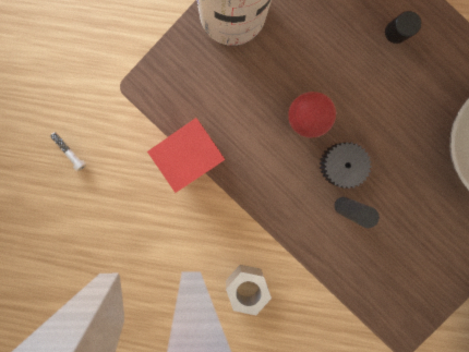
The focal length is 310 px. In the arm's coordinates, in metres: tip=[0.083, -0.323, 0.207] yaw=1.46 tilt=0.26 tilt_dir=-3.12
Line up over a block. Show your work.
Block: at (185, 155)
Where the gripper would land: (202, 192)
Error right in the image ≈ -0.009 m
Error up in the image ≈ 0.039 m
Image right, in the arm's axes = (cos(yaw), sin(yaw)) = (cos(1.46), sin(1.46)) = (0.111, 0.994)
Image up, in the arm's axes = (-sin(yaw), cos(yaw)) = (-0.994, 0.111)
Move = error right × image right + error up × image up = -0.009 × (0.111, 0.994) + 0.039 × (-0.994, 0.111) = (-0.040, -0.005) m
New position = tip + move = (0.083, -0.323) + (-0.040, -0.005) = (0.043, -0.328) m
Distance to move = √((-0.040)² + (-0.005)²) = 0.040 m
Lined up to begin with (within 0.02 m)? 0.040 ≥ 0.02, so no
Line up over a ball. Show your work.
Ball: at (312, 114)
Where the gripper would land: (202, 192)
Error right in the image ≈ 0.100 m
Error up in the image ≈ 0.072 m
Image right, in the arm's axes = (cos(yaw), sin(yaw)) = (cos(1.46), sin(1.46)) = (0.111, 0.994)
Image up, in the arm's axes = (-sin(yaw), cos(yaw)) = (-0.994, 0.111)
Move = error right × image right + error up × image up = 0.100 × (0.111, 0.994) + 0.072 × (-0.994, 0.111) = (-0.060, 0.107) m
New position = tip + move = (0.083, -0.323) + (-0.060, 0.107) = (0.023, -0.216) m
Distance to move = √((-0.060)² + 0.107²) = 0.123 m
Lined up to begin with (within 0.02 m)? 0.123 ≥ 0.02, so no
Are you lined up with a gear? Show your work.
Gear: at (351, 167)
Where the gripper would land: (202, 192)
Error right in the image ≈ 0.143 m
Error up in the image ≈ 0.025 m
Image right, in the arm's axes = (cos(yaw), sin(yaw)) = (cos(1.46), sin(1.46)) = (0.111, 0.994)
Image up, in the arm's axes = (-sin(yaw), cos(yaw)) = (-0.994, 0.111)
Move = error right × image right + error up × image up = 0.143 × (0.111, 0.994) + 0.025 × (-0.994, 0.111) = (-0.009, 0.145) m
New position = tip + move = (0.083, -0.323) + (-0.009, 0.145) = (0.074, -0.178) m
Distance to move = √((-0.009)² + 0.145²) = 0.145 m
Lined up (within 0.02 m)? 0.145 ≥ 0.02, so no
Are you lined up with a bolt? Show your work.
Bolt: at (68, 153)
Where the gripper would land: (202, 192)
Error right in the image ≈ -0.135 m
Error up in the image ≈ 0.042 m
Image right, in the arm's axes = (cos(yaw), sin(yaw)) = (cos(1.46), sin(1.46)) = (0.111, 0.994)
Image up, in the arm's axes = (-sin(yaw), cos(yaw)) = (-0.994, 0.111)
Move = error right × image right + error up × image up = -0.135 × (0.111, 0.994) + 0.042 × (-0.994, 0.111) = (-0.057, -0.130) m
New position = tip + move = (0.083, -0.323) + (-0.057, -0.130) = (0.026, -0.453) m
Distance to move = √((-0.057)² + (-0.130)²) = 0.142 m
Lined up (within 0.02 m)? 0.142 ≥ 0.02, so no
